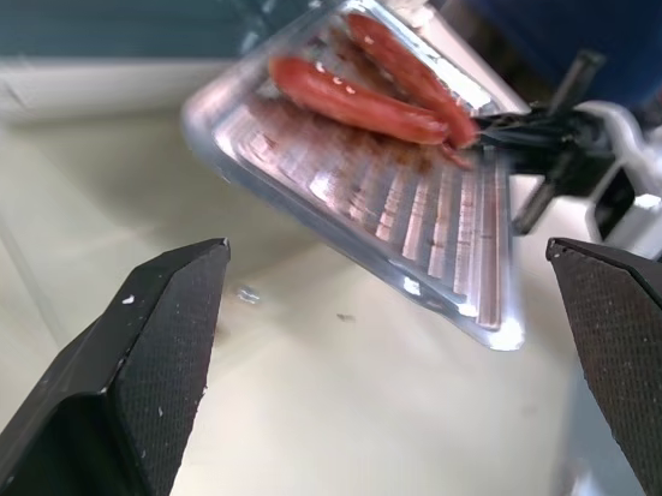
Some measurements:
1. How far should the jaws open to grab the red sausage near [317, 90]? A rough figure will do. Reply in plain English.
The true width of the red sausage near [317, 90] is 2 cm.
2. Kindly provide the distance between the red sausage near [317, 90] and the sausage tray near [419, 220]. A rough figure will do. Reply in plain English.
The sausage tray near [419, 220] lies at a distance from the red sausage near [317, 90] of about 7 cm.
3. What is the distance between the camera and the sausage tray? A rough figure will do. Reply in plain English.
The scene depth at the sausage tray is 21 cm.
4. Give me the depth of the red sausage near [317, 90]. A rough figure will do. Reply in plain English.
The scene depth at the red sausage near [317, 90] is 20 cm.
